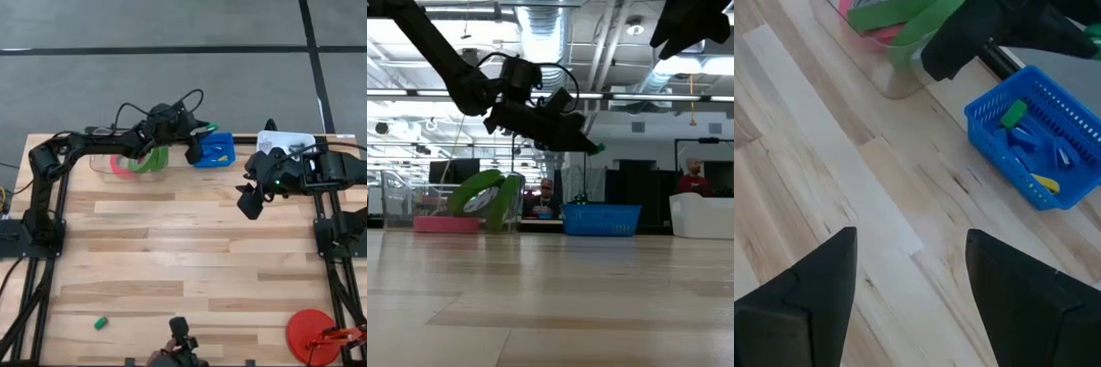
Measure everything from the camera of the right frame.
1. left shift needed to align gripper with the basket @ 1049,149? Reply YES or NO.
NO.
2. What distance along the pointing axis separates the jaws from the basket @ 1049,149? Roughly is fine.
30 centimeters.
